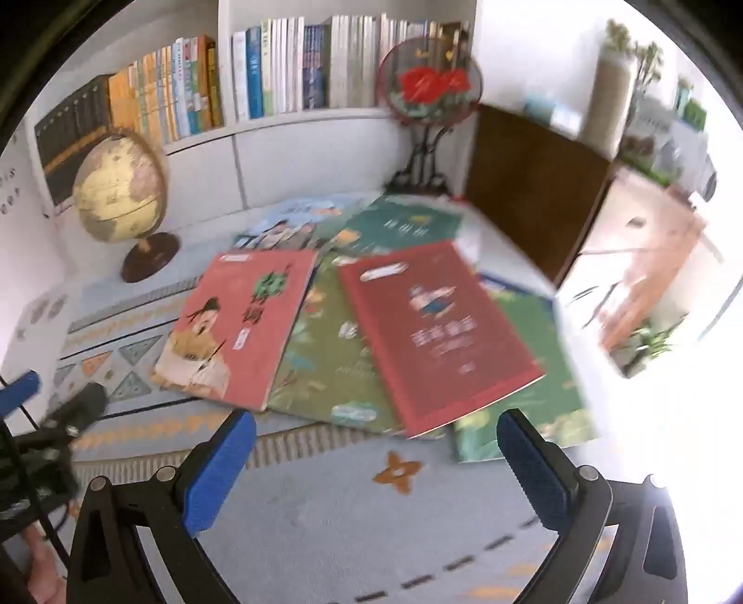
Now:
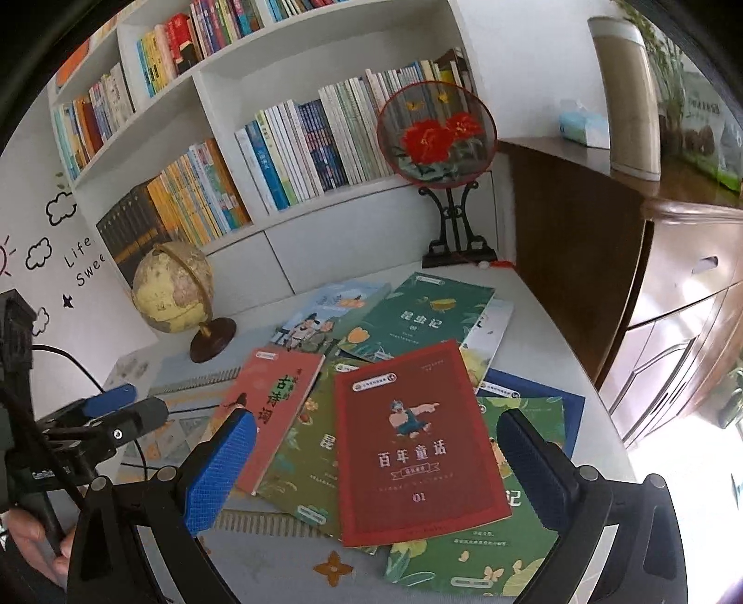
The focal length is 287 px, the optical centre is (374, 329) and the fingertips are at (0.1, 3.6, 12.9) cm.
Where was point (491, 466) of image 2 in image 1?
[515, 336]
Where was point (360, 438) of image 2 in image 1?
[388, 321]
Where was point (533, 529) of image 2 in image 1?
[561, 387]
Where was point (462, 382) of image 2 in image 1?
[469, 272]
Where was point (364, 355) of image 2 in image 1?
[361, 252]
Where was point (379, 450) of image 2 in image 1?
[412, 330]
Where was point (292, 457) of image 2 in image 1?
[307, 352]
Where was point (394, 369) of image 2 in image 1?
[404, 259]
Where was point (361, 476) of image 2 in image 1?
[403, 357]
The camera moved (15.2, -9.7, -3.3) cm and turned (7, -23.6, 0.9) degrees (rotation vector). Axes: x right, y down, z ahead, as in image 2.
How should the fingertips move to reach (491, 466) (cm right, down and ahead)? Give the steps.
In image 1: (515, 336)
Lens distortion: large, but it has little effect on this depth
With the camera's turn undone = (515, 336) rotated by (-7, 23.6, -0.9) degrees = (717, 377)
Disparity in x = 717 − 491 = 226 px
Pixels from centre = 717 − 374 = 343 px
Depth = (focal length × move right − pixels from centre × move ahead) ÷ disparity = (287 × 15.2 − 343 × (-3.3)) ÷ 226 = (4362.4 − (-1131.9)) ÷ 226 = 5494.3 ÷ 226 = 24.3 cm
Right of the camera ≈ 11.5 cm
Down from the camera ≈ 13.5 cm
Offset = (right, down, depth) − fingertips = (11.5, 13.5, 24.3) − (0.1, 3.6, 12.9) = (11.4, 9.9, 11.4) cm
Is that point where the fingertips would close? no
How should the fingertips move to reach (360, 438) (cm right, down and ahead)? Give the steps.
In image 1: (388, 321)
Lens distortion: small
With the camera's turn undone = (388, 321) rotated by (-7, 23.6, -0.9) degrees = (517, 357)
Disparity in x = 517 − 360 = 157 px
Pixels from centre = 517 − 374 = 143 px
Depth = (focal length × move right − pixels from centre × move ahead) ÷ disparity = (287 × 15.2 − 143 × (-3.3)) ÷ 157 = (4362.4 − (-471.9)) ÷ 157 = 4834.3 ÷ 157 = 30.8 cm
Right of the camera ≈ -1.6 cm
Down from the camera ≈ 12.4 cm
Offset = (right, down, depth) − fingertips = (-1.6, 12.4, 30.8) − (0.1, 3.6, 12.9) = (-1.7, 8.8, 17.9) cm
Is that point where the fingertips would close? no
